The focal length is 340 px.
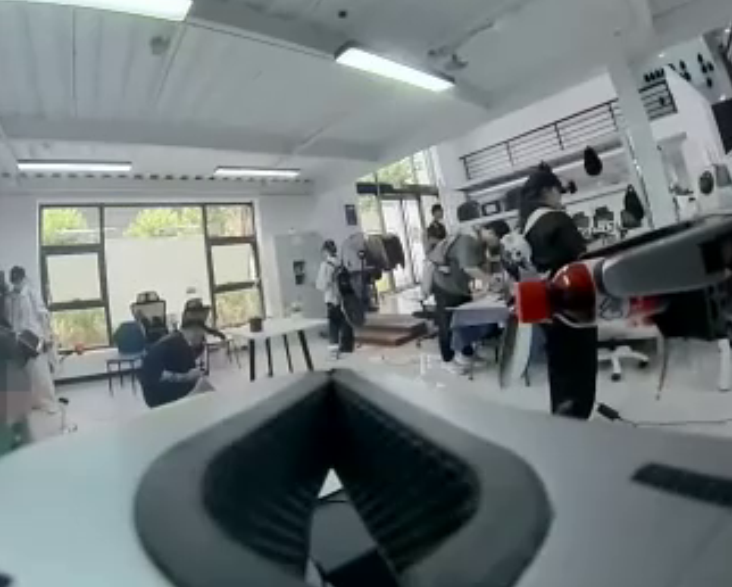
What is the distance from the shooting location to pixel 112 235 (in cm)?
376.9

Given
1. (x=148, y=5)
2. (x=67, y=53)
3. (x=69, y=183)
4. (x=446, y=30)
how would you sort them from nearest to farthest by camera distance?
(x=148, y=5), (x=67, y=53), (x=446, y=30), (x=69, y=183)

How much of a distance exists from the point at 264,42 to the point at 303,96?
127.0 cm

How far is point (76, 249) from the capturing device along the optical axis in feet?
11.678

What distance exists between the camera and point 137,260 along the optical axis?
3.985 metres

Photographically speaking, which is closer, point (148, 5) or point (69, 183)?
point (148, 5)

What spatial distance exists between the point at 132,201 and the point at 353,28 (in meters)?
3.617

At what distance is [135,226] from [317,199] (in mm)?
2585

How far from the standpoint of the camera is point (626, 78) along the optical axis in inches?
98.32

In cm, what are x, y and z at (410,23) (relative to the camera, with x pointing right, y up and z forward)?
(38.9, 197.0, 204.8)

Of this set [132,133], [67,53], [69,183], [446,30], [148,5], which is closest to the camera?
[148,5]

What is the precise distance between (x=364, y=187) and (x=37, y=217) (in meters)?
4.516

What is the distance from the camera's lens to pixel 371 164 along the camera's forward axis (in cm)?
448.7

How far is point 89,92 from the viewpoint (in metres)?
1.954

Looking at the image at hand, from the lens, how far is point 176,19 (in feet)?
3.792

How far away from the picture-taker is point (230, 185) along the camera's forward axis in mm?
4431

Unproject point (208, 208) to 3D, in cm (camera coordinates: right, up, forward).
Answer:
(-215.6, 110.7, 426.1)

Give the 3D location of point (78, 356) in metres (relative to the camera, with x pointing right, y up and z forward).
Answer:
(-3.664, -1.015, 3.670)

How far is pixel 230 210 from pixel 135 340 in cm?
212.7

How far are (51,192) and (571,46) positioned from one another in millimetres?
6347

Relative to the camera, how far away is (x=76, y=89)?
6.097 feet

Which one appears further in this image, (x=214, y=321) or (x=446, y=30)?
(x=214, y=321)

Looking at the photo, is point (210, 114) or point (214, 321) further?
point (214, 321)
